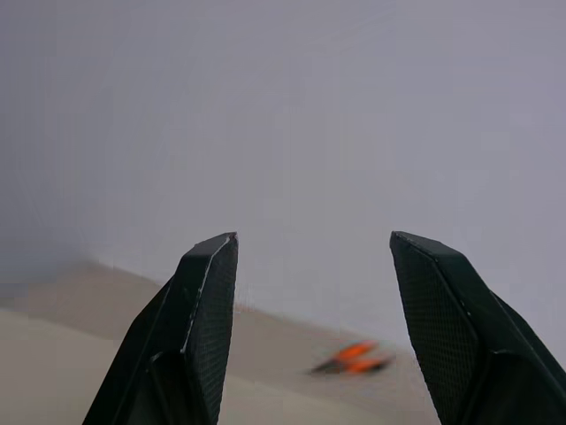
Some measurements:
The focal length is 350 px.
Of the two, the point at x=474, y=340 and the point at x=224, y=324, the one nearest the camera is the point at x=474, y=340.
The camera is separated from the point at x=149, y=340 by 6.1 cm.
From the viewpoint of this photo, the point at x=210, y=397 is 7.0 cm away.
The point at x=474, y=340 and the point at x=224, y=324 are 5.3 cm apart.
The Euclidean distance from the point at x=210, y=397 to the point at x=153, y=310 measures 2.1 cm.
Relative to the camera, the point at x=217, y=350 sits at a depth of 7.7 cm.
